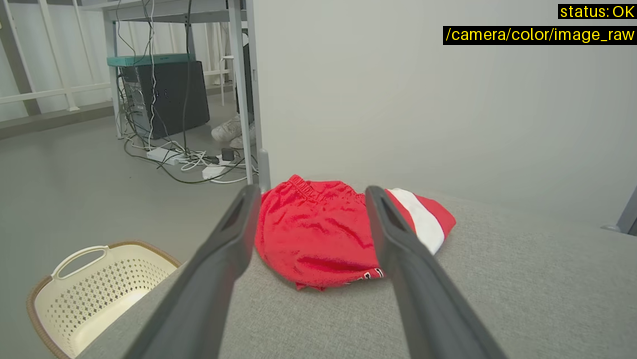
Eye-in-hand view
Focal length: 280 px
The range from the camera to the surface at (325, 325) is 23.9 cm.
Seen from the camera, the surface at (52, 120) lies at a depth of 245.8 cm.
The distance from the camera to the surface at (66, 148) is 203.7 cm.
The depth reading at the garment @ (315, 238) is 29.8 cm.
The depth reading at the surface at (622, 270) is 28.5 cm.
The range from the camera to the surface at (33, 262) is 99.8 cm.
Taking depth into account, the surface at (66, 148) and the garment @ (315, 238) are 261.0 cm apart.
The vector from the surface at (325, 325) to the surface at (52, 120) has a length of 340.2 cm.
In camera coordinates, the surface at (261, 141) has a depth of 101.7 cm.
